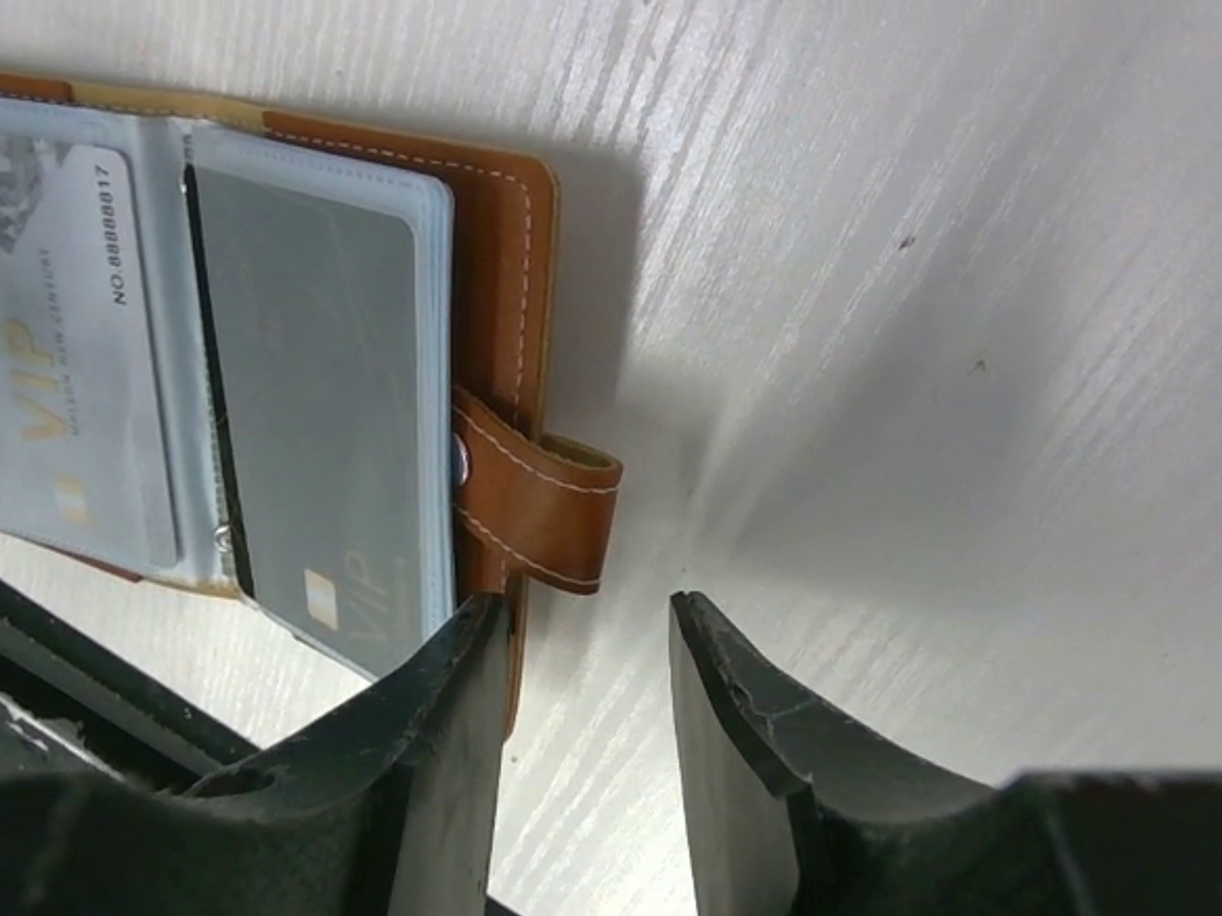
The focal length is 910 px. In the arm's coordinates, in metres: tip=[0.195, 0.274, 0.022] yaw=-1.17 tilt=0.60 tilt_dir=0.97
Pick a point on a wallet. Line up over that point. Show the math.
Wallet: pixel (225, 288)
Going straight down, the gripper lands at: (622, 560)
Gap right in the image ≈ -0.065 m
Gap up in the image ≈ 0.048 m
Image right, in the arm's axes = (cos(yaw), sin(yaw)) = (cos(-1.17), sin(-1.17)) = (0.390, -0.921)
Image up, in the arm's axes = (-sin(yaw), cos(yaw)) = (0.921, 0.390)
Move = gap right × image right + gap up × image up = -0.065 × (0.390, -0.921) + 0.048 × (0.921, 0.390) = (0.019, 0.079) m
Target = tip + move = (0.195, 0.274) + (0.019, 0.079) = (0.214, 0.353) m
Distance to move = √(0.019² + 0.079²) = 0.081 m
Already lined up (within 0.02 m)? 0.081 ≥ 0.02, so no
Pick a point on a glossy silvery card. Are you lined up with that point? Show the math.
Glossy silvery card: pixel (323, 229)
Going straight down, the gripper lands at: (622, 560)
Gap right in the image ≈ -0.040 m
Gap up in the image ≈ 0.059 m
Image right, in the arm's axes = (cos(yaw), sin(yaw)) = (cos(-1.17), sin(-1.17)) = (0.390, -0.921)
Image up, in the arm's axes = (-sin(yaw), cos(yaw)) = (0.921, 0.390)
Move = gap right × image right + gap up × image up = -0.040 × (0.390, -0.921) + 0.059 × (0.921, 0.390) = (0.039, 0.060) m
Target = tip + move = (0.195, 0.274) + (0.039, 0.060) = (0.234, 0.334) m
Distance to move = √(0.039² + 0.060²) = 0.072 m
Lined up (within 0.02 m)? 0.072 ≥ 0.02, so no
